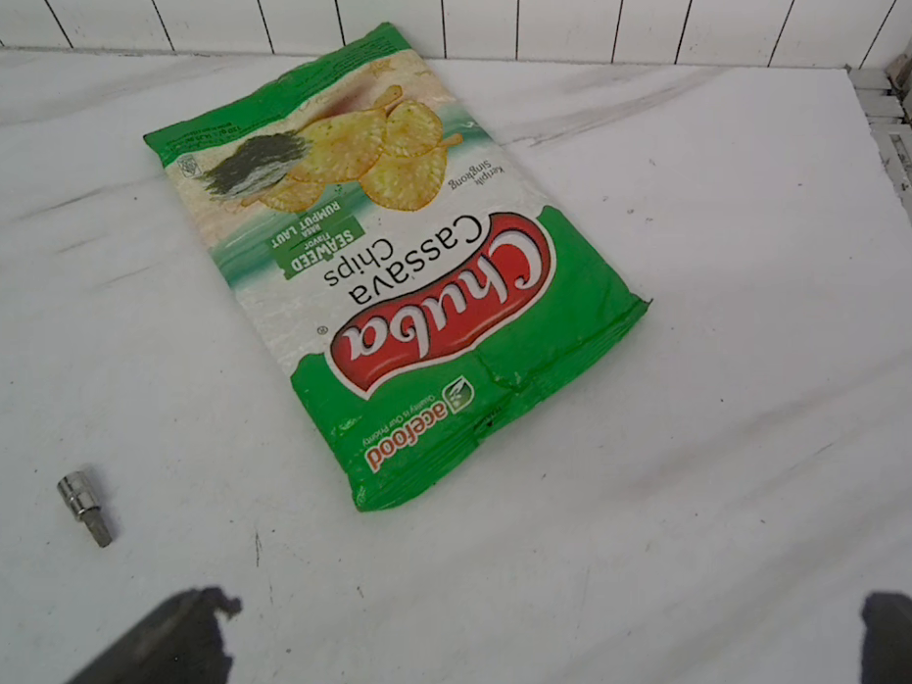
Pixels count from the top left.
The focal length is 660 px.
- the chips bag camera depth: 374 mm
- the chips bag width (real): 171 mm
